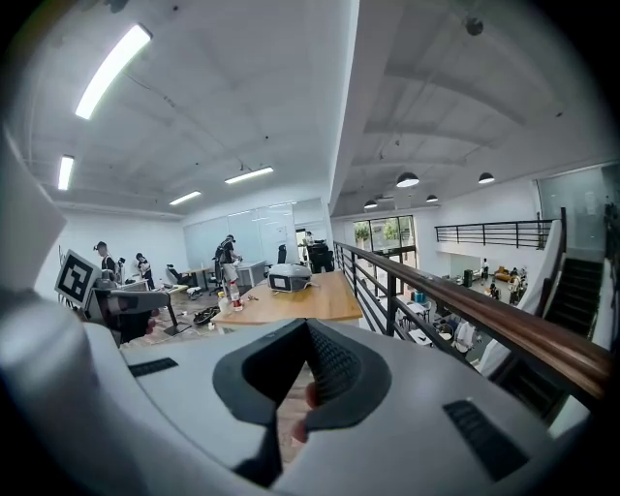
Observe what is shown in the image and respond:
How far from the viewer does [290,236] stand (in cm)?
430.4

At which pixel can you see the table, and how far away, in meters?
(300, 302), 1.034 meters

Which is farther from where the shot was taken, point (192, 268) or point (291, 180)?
point (192, 268)

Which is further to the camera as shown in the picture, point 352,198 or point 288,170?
point 352,198

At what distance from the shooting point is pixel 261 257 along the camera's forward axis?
4375 mm

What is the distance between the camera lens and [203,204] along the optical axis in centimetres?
460.9

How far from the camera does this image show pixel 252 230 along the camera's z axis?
4420 mm

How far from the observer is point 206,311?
2.365 metres

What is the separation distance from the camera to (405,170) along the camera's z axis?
448.4cm

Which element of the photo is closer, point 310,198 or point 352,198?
point 310,198

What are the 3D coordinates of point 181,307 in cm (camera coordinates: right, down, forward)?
(-312.6, 150.2, 282.3)

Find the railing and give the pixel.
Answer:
(513, 334)

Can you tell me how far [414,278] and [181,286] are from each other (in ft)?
10.320

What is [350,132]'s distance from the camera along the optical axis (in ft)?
3.763

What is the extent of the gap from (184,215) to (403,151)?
7846 mm

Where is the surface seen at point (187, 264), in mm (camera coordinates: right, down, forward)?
(-4704, 705, 4784)

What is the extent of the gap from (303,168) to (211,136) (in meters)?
2.594

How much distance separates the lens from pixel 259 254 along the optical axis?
4384 millimetres

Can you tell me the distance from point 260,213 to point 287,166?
1.666m
